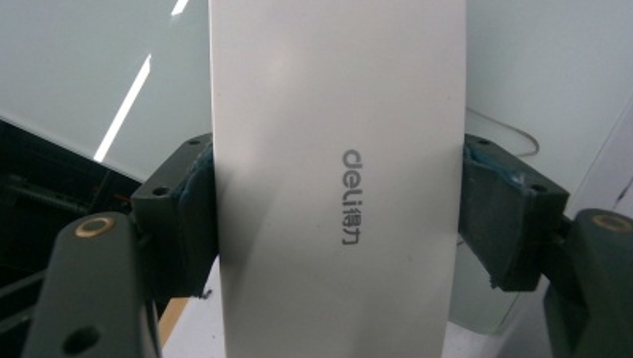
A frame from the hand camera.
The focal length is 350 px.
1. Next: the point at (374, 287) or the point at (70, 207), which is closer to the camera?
the point at (374, 287)
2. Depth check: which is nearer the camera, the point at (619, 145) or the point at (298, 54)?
the point at (298, 54)
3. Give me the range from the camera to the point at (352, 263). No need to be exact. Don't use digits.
nine centimetres
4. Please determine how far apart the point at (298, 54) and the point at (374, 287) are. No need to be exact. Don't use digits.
six centimetres
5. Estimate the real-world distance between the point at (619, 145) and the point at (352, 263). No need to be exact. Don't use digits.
eleven centimetres
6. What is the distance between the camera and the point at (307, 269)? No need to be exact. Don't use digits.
nine centimetres
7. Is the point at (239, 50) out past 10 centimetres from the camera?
no
